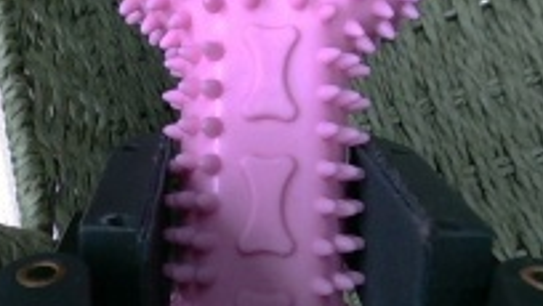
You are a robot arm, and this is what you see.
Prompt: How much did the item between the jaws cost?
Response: Can't tell from the photo.

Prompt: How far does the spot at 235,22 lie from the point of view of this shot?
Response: 3.1 inches

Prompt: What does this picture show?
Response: A pink spiky toy with raised bone shapes sits between two dark gripper jaws, with a green woven surface behind it.

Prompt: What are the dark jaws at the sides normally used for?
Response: Gripping and holding objects.

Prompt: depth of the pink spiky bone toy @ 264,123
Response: 3.0 inches

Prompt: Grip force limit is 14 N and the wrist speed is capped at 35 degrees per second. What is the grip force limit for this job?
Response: The grip force limit is 14 N.

